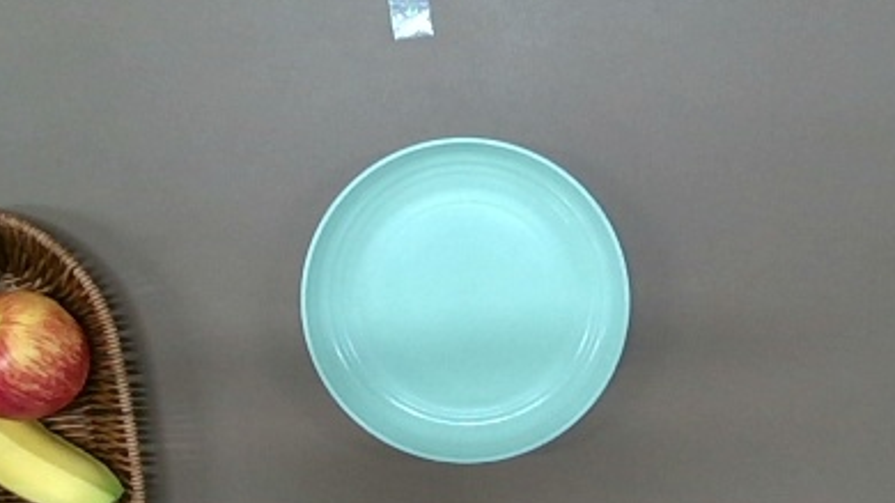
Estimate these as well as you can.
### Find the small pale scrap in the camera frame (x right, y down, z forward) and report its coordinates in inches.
(-1.3, -6.4, 21.0)

